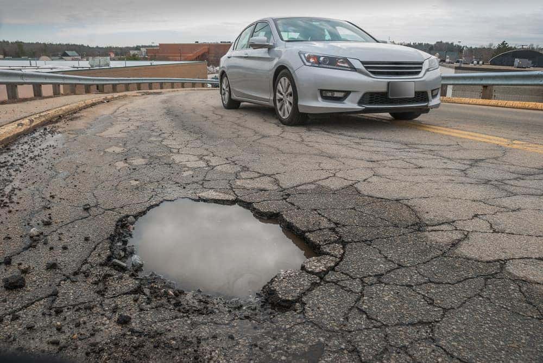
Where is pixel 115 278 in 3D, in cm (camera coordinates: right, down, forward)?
(-74, 46, 210)

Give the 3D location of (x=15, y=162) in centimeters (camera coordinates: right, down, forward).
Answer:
(-249, -18, 429)

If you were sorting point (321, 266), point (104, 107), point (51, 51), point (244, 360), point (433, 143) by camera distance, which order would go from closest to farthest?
point (244, 360) < point (321, 266) < point (433, 143) < point (104, 107) < point (51, 51)

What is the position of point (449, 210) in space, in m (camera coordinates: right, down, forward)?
(1.18, 0.19, 2.92)

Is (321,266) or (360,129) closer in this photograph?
(321,266)

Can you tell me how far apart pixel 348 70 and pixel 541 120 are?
3.66m

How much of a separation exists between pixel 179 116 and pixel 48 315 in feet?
20.3

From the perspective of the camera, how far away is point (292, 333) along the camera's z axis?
1.67m

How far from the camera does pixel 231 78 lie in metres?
8.14

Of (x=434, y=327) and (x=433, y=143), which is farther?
(x=433, y=143)

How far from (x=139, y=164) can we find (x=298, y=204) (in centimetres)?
190

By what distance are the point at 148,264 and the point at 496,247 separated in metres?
1.84

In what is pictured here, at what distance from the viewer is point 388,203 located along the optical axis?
307cm

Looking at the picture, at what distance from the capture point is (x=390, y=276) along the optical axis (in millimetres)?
2055

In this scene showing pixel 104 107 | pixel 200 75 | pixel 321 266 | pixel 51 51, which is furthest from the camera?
pixel 200 75

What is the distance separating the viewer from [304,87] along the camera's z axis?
5758 mm

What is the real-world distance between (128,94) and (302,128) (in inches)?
364

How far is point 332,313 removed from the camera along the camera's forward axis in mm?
1777

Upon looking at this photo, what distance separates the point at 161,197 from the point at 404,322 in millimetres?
2090

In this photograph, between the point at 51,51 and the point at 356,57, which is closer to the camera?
the point at 356,57

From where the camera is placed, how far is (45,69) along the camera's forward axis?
27594 millimetres

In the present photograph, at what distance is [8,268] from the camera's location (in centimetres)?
215

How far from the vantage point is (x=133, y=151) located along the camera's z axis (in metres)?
4.79
